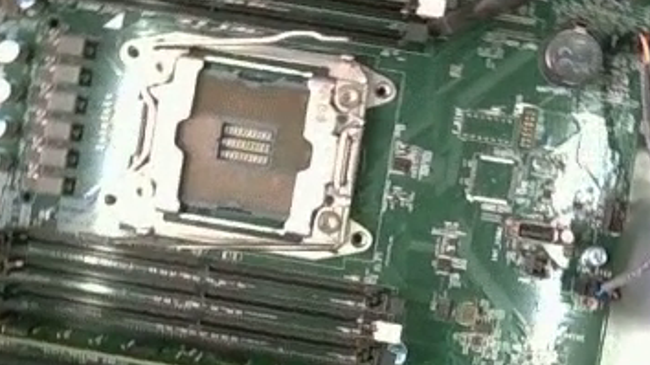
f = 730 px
Measure the width of the CPU socket at pixel <237, 132> from the image. No need to be exact.
92 millimetres
